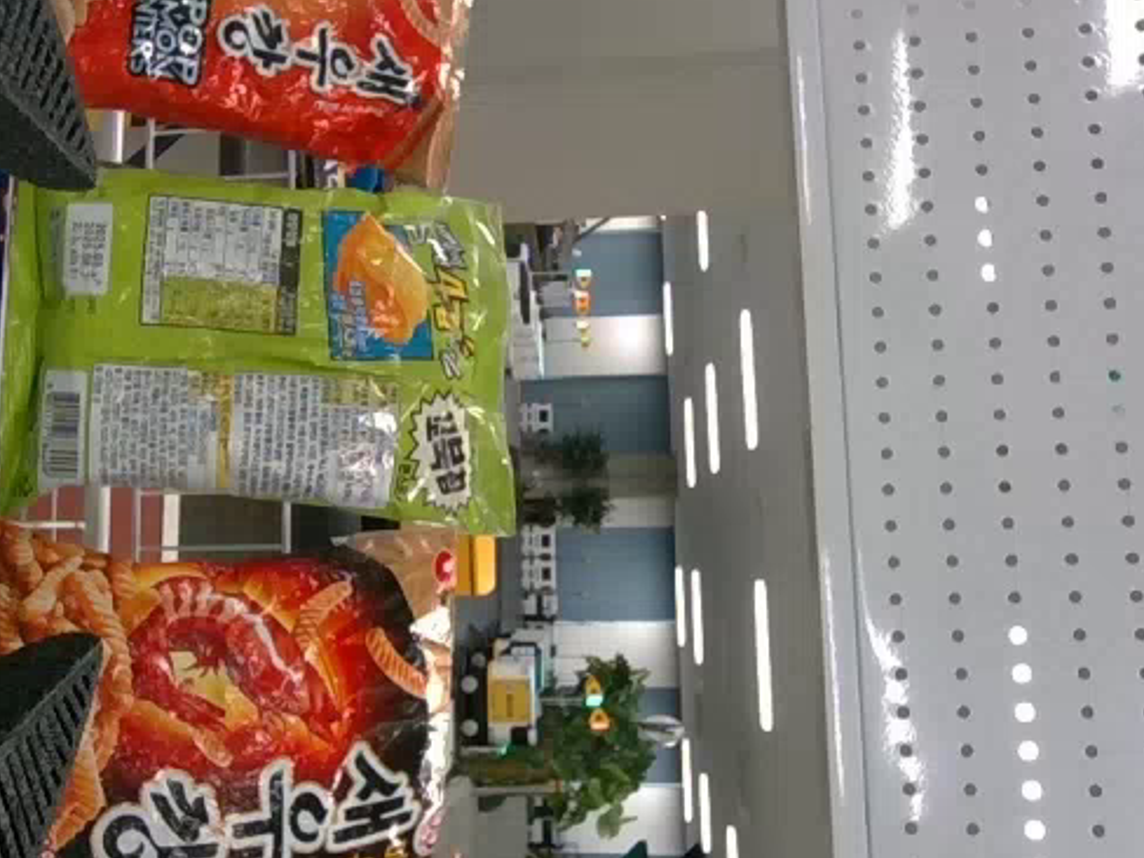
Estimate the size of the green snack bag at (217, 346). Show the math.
Physical size ≈ 21.8 cm
Edges: (6, 338), (502, 359)
Size in the image = √((502 - 6)² + (359 - 338)²) = 496 px
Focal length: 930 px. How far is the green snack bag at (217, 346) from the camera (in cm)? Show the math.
Distance = focal length · physical size / size in the image = 930 · 21.8 / 496 = 40.9 cm
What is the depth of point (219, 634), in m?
0.358
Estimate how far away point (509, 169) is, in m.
2.115
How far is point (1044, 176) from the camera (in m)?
0.411
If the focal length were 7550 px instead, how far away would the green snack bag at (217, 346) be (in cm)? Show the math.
Distance = focal length · physical size / size in the image = 7550 · 21.8 / 496 = 331.8 cm
